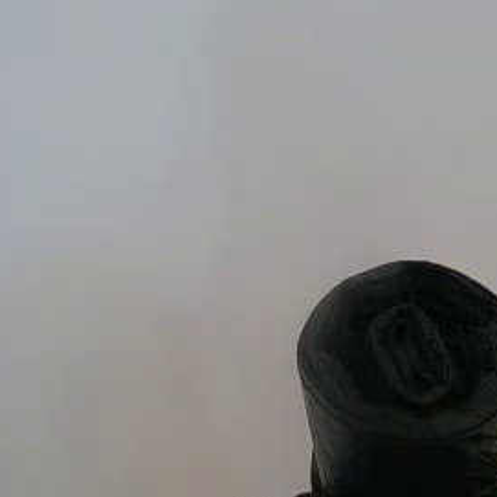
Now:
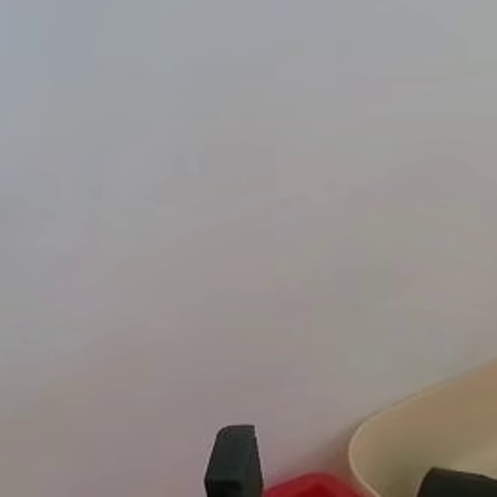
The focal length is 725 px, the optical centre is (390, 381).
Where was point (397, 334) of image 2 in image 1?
out of view
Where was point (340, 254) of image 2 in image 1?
out of view
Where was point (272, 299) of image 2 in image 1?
out of view
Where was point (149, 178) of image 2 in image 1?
hidden
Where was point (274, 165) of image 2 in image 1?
hidden
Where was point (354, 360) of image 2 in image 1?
out of view
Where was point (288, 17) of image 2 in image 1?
out of view
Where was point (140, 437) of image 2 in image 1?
out of view
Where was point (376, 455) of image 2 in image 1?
out of view
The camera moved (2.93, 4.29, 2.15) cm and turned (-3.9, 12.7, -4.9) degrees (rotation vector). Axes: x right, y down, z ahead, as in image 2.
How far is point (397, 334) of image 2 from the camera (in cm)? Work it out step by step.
Match in image 1: out of view, so can't triangulate
Depth ≈ 43.6 cm
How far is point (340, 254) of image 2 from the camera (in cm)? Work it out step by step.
Match in image 1: out of view, so can't triangulate
Depth ≈ 38.0 cm
